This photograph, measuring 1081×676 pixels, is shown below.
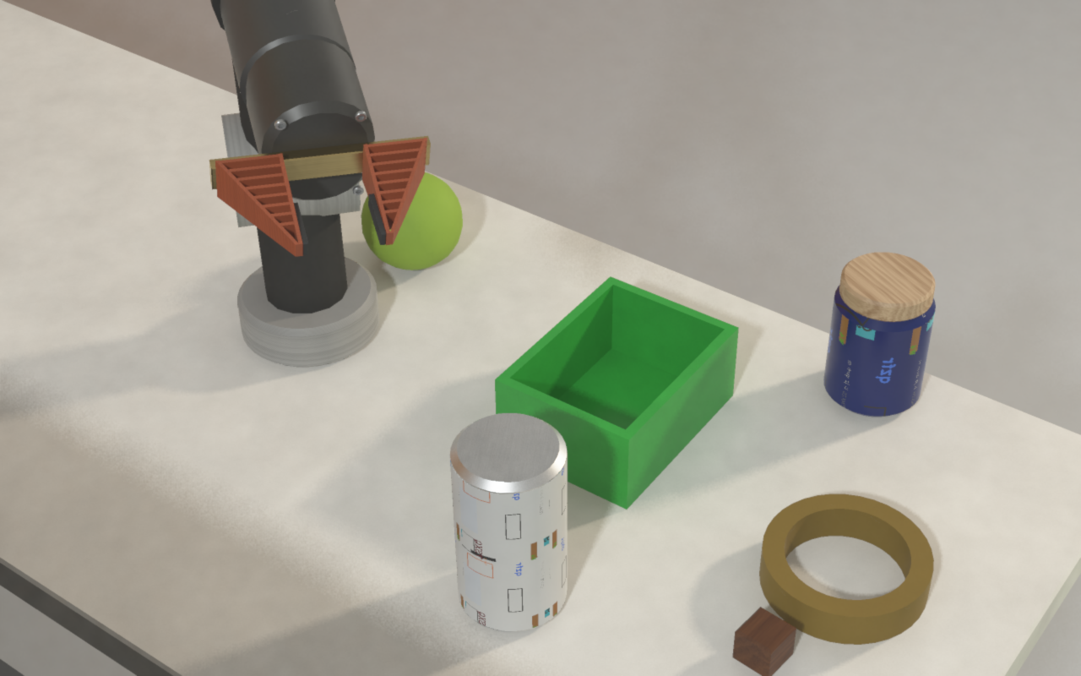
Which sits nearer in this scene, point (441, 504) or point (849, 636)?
point (849, 636)

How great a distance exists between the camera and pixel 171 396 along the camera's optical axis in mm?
1136

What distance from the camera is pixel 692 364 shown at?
3.488ft

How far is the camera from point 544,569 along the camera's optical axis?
0.934m

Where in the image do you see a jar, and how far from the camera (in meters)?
[880,334], 1.060 meters

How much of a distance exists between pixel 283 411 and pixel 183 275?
0.613 ft

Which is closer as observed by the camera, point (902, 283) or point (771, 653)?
point (771, 653)

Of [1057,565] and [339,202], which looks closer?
[1057,565]

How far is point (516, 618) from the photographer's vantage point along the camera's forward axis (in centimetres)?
95.1

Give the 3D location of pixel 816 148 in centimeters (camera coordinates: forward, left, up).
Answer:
(303.0, -51.6, 35.5)

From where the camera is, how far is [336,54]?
704mm

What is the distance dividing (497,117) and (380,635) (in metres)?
2.252

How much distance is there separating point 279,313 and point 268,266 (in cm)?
3.6

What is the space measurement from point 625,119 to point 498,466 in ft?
7.489

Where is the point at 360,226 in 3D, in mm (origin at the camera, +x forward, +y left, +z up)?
(1299, 145, 89)

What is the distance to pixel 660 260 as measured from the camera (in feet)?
9.034

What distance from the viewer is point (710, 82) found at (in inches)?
127.08

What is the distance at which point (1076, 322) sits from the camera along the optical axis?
8.558ft
